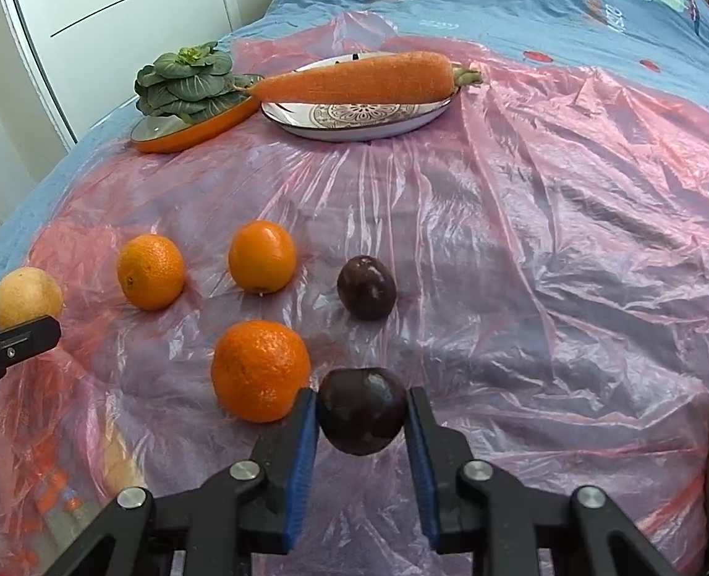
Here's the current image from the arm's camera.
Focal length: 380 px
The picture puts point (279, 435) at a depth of 9.4 cm.
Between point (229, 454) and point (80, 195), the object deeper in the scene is point (80, 195).
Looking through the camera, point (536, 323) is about 15.3 cm away.
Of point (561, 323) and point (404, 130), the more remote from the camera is point (404, 130).
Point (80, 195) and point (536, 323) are 41.3 cm apart.
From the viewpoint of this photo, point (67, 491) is 13.4 cm away.
